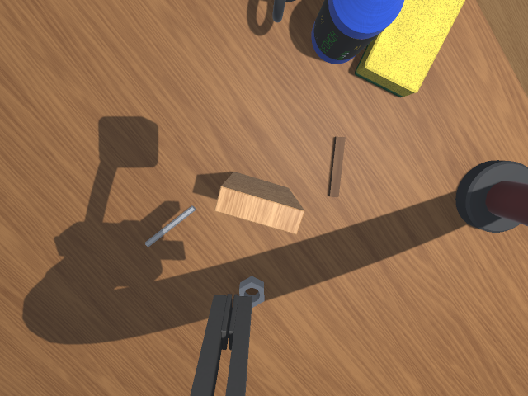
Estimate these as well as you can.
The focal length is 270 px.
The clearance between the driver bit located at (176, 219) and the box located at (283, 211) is 5 centimetres.
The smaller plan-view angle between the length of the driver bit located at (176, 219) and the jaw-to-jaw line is 40°.
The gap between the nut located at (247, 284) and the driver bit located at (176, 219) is 11 centimetres.
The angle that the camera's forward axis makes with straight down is 11°.
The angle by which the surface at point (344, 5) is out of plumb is 35°.
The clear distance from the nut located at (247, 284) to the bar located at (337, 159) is 14 centimetres.
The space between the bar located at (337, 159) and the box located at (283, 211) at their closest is 5 centimetres.
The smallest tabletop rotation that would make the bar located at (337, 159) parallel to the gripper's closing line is 89°.
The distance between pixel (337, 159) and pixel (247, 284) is 19 centimetres.
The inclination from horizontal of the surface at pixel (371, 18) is 55°.
